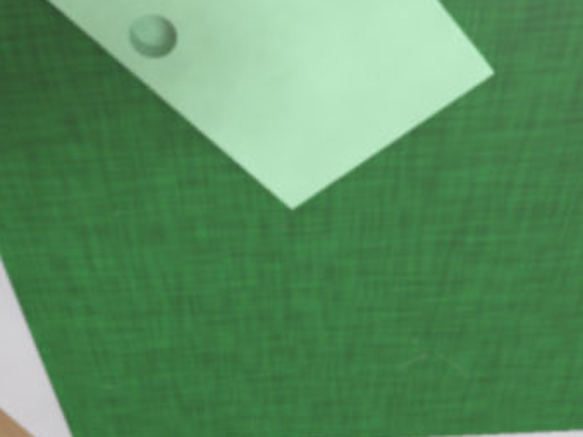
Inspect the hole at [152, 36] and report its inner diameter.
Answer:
0.5in
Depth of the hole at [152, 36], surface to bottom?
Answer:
0.3in
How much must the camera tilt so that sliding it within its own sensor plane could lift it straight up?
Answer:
48°
